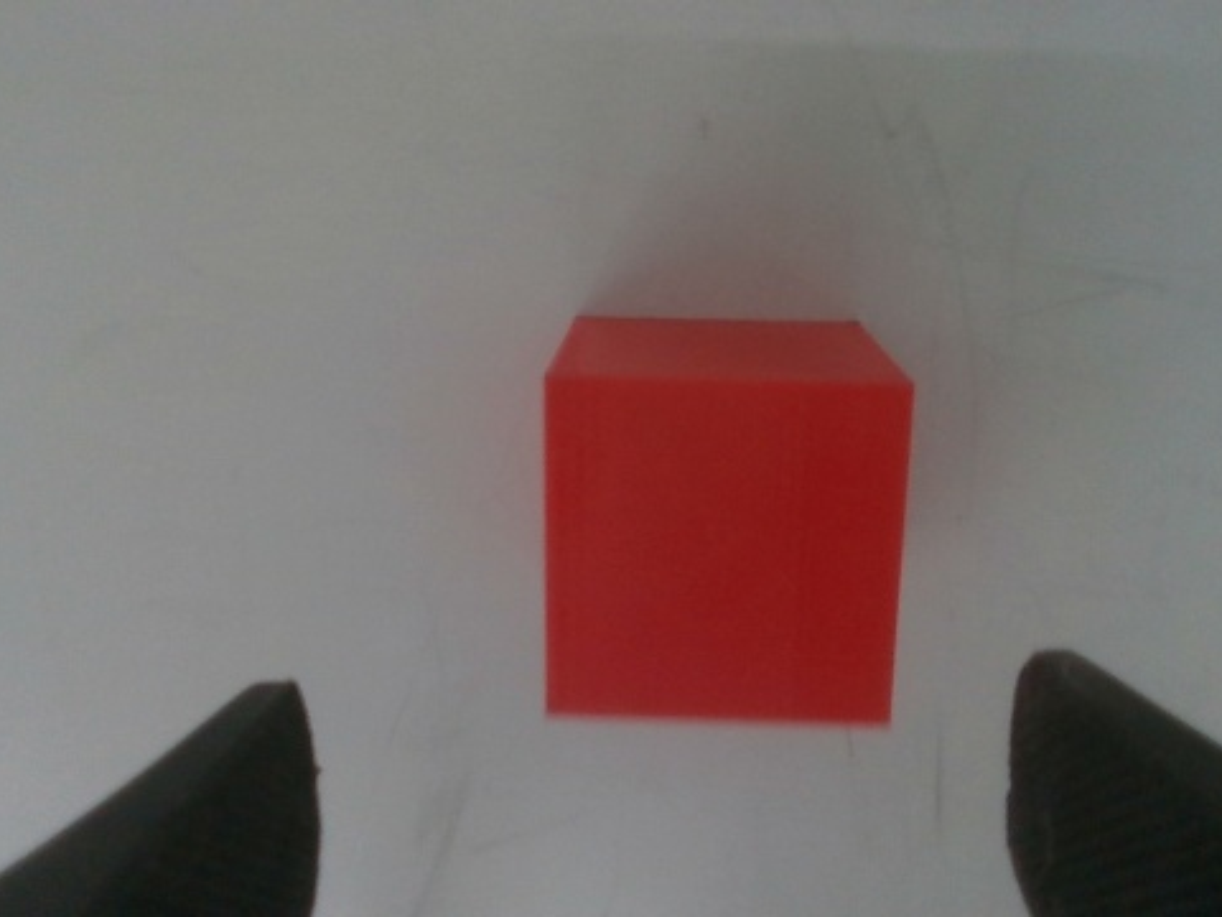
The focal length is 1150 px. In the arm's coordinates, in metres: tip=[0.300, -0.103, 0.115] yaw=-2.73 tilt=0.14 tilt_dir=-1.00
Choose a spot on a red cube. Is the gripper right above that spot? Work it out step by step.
Red cube: at (724, 421)
Spot straight below the gripper: (679, 600)
Error right in the image ~ 0.007 m
Error up in the image ~ 0.025 m
Image right, in the arm's axes = (cos(yaw), sin(yaw)) = (cos(-2.73), sin(-2.73)) = (-0.916, -0.400)
Image up, in the arm's axes = (-sin(yaw), cos(yaw)) = (0.400, -0.916)
Move = error right * image right + error up * image up = 0.007 * (-0.916, -0.400) + 0.025 * (0.400, -0.916) = (0.004, -0.026) m
Goal = tip + move = (0.300, -0.103) + (0.004, -0.026) = (0.304, -0.129) m
Distance to move = sqrt(0.004**2 + (-0.026)**2) = 0.026 m
Lined up (within 0.02 m)? 0.026 >= 0.02, so no
